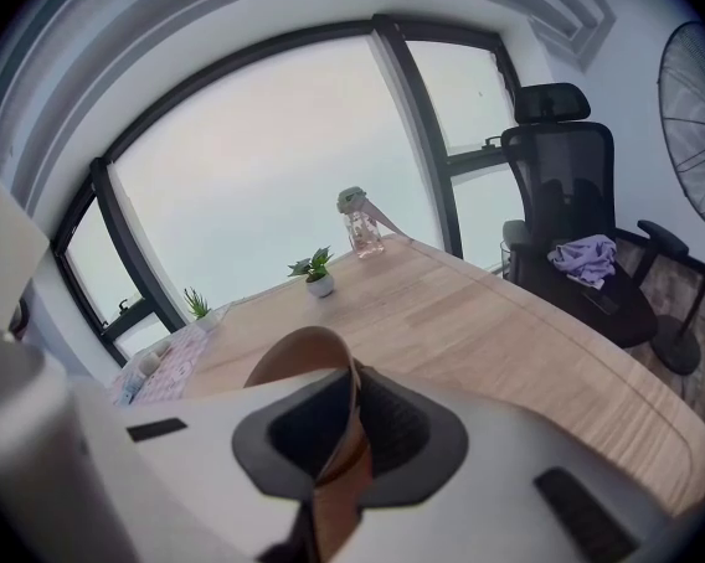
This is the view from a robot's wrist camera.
From this vantage point, how far off is pixel (216, 325) in cm?
Answer:
Approximately 48.6 centimeters
What's the depth to pixel (488, 264) in cm?
Answer:
Approximately 111.7 centimeters
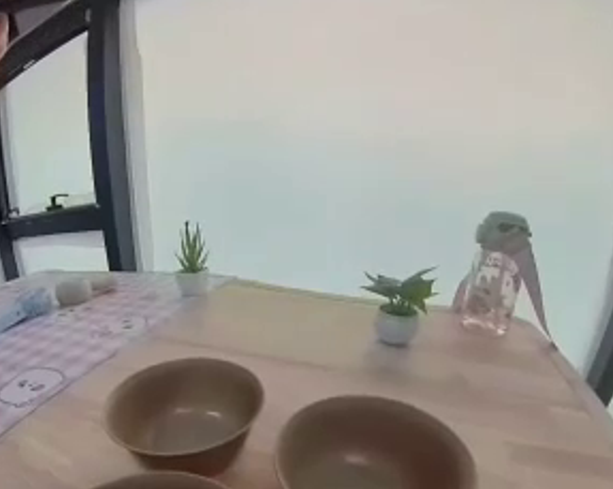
From this vantage point, how far off is pixel (124, 385) in cm?
Answer:
Approximately 20.7 centimeters
What's the depth to pixel (150, 214) in cm?
Answer:
Approximately 118.0 centimeters
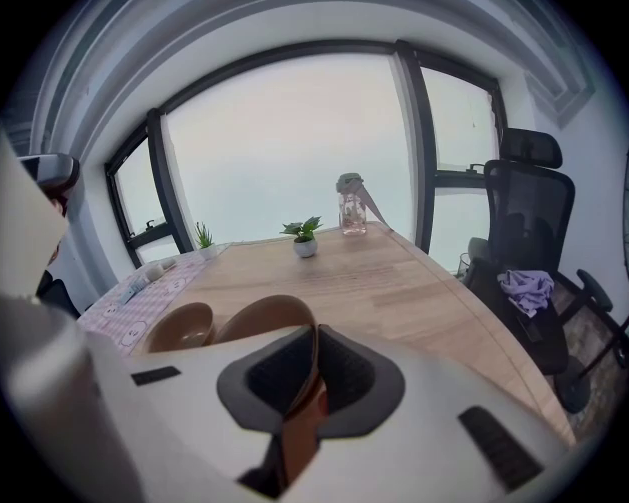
From this vantage point, how far off is pixel (213, 233) in cm?
Answer:
Approximately 96.3 centimeters
What's the depth to pixel (295, 115) in cm?
Answer:
Approximately 65.7 centimeters
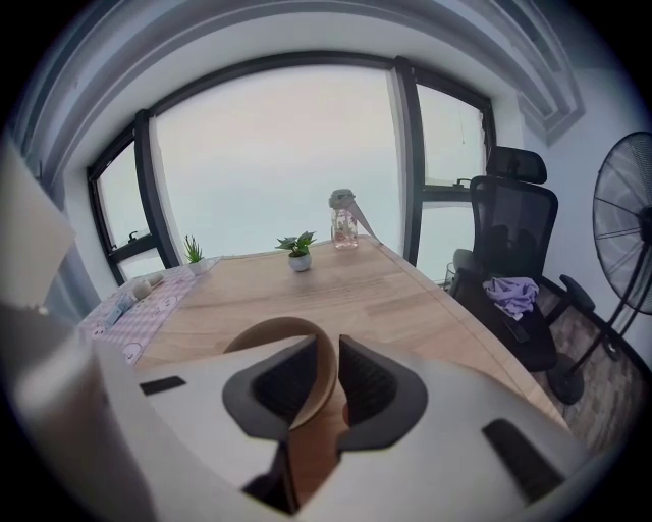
From this vantage point, how far off is pixel (390, 335) in cm?
Answer:
Approximately 19.3 centimeters
What's the depth to pixel (336, 157) in cm?
Answer:
Approximately 76.7 centimeters
